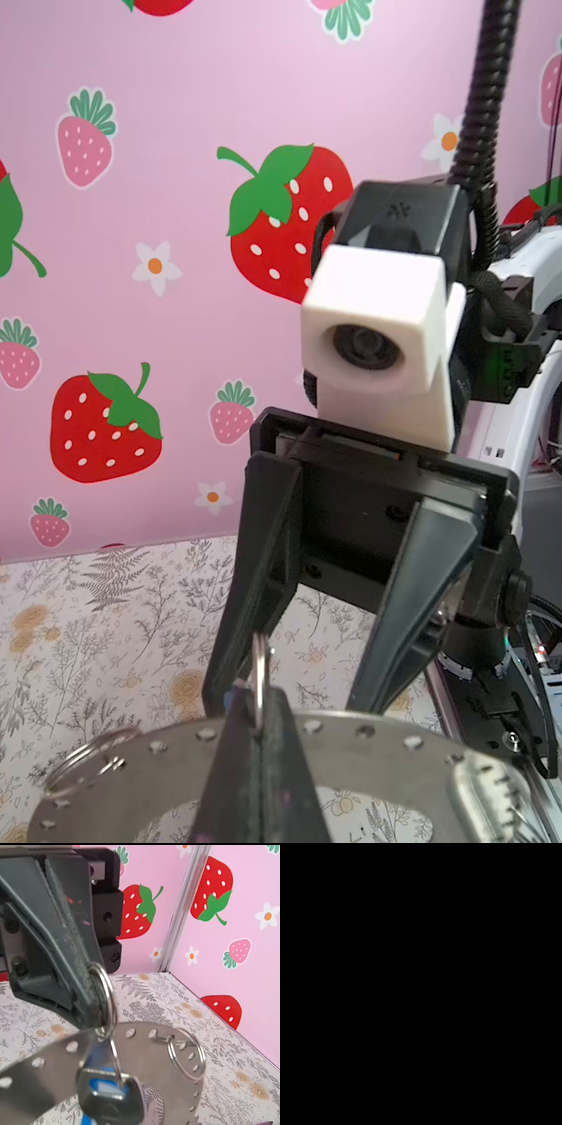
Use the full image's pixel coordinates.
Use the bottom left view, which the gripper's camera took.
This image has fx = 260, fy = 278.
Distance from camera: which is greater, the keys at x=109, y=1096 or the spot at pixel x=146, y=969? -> The spot at pixel x=146, y=969
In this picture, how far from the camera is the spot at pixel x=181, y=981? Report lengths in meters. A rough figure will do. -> Around 0.96 m
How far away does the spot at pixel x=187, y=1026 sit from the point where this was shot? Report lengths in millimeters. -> Around 703 mm
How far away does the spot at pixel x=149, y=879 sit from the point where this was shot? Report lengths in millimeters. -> Around 817 mm
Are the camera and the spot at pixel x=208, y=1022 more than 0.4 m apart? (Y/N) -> Y
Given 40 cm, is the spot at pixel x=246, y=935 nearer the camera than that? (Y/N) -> N
